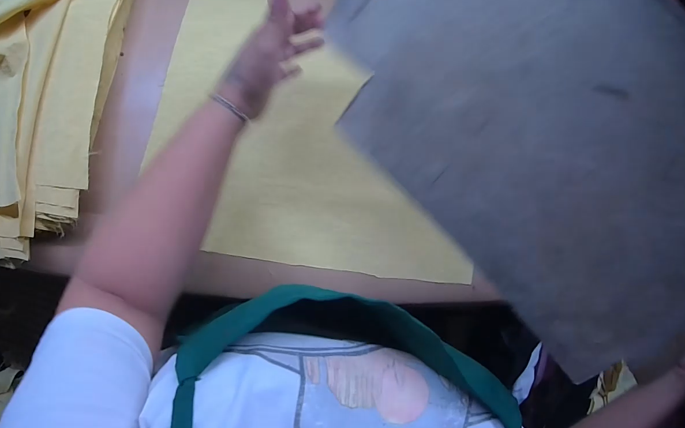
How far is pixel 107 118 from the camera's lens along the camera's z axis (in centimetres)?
34.7

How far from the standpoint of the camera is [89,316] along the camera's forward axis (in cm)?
18.0

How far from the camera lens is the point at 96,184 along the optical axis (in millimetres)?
335

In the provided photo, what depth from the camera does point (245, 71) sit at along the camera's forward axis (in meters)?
0.249

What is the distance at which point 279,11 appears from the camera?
239mm

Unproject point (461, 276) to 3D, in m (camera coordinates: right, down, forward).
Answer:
(0.146, 0.075, 0.409)

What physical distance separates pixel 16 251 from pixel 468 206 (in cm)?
46.0

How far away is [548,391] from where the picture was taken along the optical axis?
50.0cm

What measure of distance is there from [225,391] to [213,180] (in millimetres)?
170

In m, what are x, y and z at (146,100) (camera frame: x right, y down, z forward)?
(-0.228, -0.134, 0.359)

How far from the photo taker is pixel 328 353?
0.195 m

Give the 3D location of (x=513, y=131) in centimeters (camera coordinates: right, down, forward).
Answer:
(12.4, -5.5, 22.7)

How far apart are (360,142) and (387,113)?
0.036 metres

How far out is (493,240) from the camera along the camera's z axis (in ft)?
0.883

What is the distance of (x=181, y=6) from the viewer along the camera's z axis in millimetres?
377
